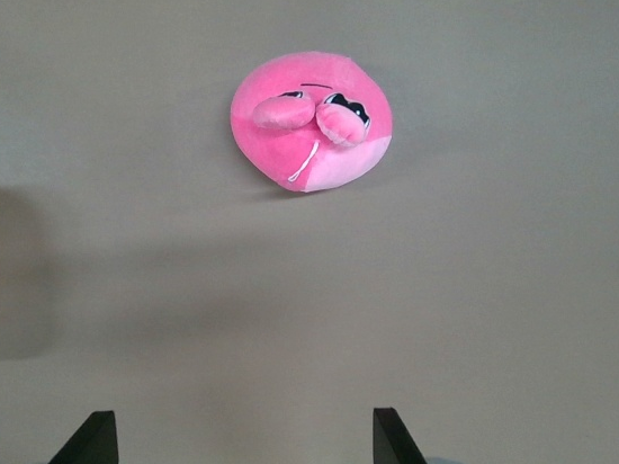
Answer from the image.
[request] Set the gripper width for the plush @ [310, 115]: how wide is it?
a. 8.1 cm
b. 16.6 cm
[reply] b. 16.6 cm
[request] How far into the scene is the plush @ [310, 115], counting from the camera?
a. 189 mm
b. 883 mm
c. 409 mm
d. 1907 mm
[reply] c. 409 mm
